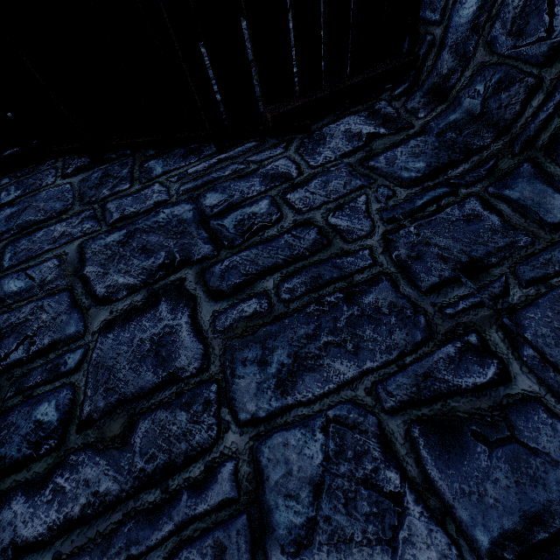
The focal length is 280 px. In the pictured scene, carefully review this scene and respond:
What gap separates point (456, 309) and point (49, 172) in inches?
167

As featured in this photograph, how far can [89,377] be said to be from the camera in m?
1.79

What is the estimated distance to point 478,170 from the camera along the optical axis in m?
2.21

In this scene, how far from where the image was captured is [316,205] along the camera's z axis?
7.49 ft

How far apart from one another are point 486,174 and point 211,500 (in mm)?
2820

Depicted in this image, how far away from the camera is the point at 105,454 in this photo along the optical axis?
1.54 meters

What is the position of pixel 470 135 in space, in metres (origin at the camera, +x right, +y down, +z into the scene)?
(1.59, -1.21, 2.35)

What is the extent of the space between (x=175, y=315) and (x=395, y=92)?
3038 mm

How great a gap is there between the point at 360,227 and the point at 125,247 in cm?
193

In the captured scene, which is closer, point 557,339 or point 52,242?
point 557,339

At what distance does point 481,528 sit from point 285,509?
821mm

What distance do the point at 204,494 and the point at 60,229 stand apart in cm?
260

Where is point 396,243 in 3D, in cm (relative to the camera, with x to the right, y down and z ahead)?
(82, -26, 197)

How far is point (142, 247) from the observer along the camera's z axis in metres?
2.34

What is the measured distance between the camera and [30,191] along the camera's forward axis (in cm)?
307

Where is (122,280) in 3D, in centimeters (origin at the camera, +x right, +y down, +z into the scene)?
(-122, 0, 218)

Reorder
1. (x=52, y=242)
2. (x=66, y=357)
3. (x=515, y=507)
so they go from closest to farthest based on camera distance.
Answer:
1. (x=515, y=507)
2. (x=66, y=357)
3. (x=52, y=242)

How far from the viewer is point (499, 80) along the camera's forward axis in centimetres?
219

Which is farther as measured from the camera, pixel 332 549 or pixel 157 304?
pixel 157 304

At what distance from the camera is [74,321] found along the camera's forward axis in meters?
2.04

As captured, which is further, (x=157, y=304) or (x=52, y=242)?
(x=52, y=242)

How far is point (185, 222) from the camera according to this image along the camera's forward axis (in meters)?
2.42

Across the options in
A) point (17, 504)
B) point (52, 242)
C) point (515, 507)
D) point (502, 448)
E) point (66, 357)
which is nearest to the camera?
point (515, 507)
